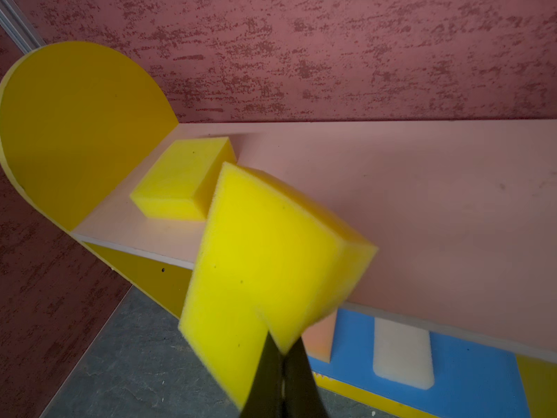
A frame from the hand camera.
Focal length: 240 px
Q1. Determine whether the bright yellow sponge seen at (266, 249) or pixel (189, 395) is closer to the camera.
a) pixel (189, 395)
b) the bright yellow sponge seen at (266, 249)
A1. b) the bright yellow sponge seen at (266, 249)

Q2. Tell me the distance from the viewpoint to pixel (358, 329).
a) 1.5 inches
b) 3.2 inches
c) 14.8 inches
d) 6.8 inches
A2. c) 14.8 inches

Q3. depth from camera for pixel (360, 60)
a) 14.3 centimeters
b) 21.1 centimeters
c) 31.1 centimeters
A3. c) 31.1 centimeters

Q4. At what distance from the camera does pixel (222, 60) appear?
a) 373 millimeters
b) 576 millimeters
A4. a) 373 millimeters

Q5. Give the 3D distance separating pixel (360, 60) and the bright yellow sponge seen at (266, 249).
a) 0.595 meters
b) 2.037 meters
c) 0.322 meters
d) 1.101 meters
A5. c) 0.322 meters

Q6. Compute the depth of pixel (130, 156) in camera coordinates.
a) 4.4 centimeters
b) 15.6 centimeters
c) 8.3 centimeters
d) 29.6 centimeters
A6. d) 29.6 centimeters

